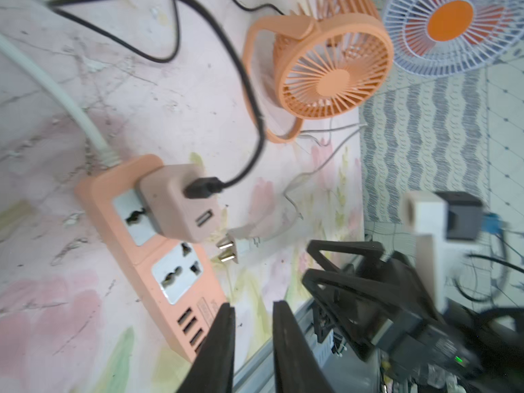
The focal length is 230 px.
Of the grey two-pin plug near [232, 249] and the peach power strip near [178, 278], is the grey two-pin plug near [232, 249] the one that isn't nearer the camera?

yes

If the photo were flipped upside down, which of the peach power strip near [178, 278] or the pink adapter near [172, 206] would end up nearer the bottom edge?

the pink adapter

Within the frame, could more equal-width items be lined up side by side to the right of the peach power strip near [178, 278] than to its left?

yes

Taking leftward in the camera view as positive, is the sideways position of the peach power strip near [178, 278] minus that of the gripper negative or positive?

positive

